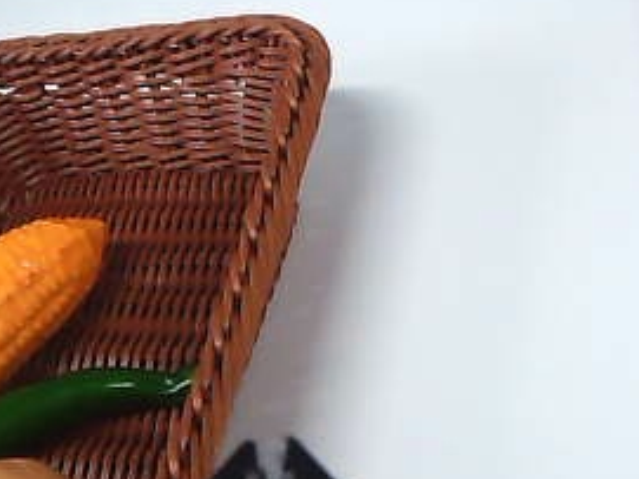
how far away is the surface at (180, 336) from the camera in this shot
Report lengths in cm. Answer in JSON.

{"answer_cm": 39.1}

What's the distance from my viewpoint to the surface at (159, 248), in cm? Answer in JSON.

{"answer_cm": 42.2}

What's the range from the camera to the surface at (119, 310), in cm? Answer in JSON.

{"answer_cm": 40.6}

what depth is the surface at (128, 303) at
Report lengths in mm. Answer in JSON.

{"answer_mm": 407}

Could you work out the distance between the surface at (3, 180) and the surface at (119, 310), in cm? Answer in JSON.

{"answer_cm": 10.3}

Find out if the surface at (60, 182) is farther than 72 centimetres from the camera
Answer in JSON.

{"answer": false}

